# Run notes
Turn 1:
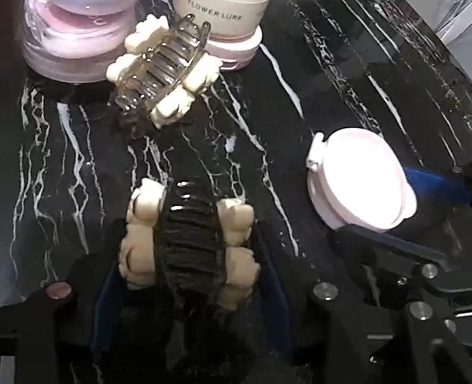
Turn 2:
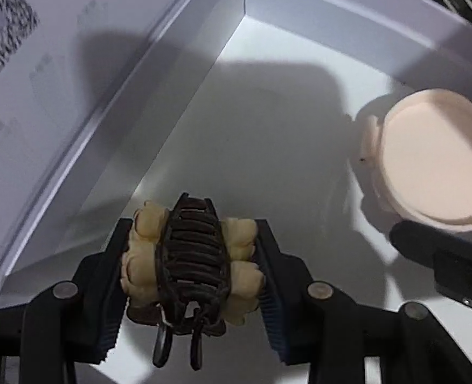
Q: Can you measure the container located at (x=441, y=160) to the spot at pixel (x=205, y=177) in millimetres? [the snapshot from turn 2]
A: 100 mm
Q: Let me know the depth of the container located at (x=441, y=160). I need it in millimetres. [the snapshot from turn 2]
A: 111 mm
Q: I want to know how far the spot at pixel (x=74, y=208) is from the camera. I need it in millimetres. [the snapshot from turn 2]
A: 103 mm
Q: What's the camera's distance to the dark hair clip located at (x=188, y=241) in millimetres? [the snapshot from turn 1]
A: 95 mm
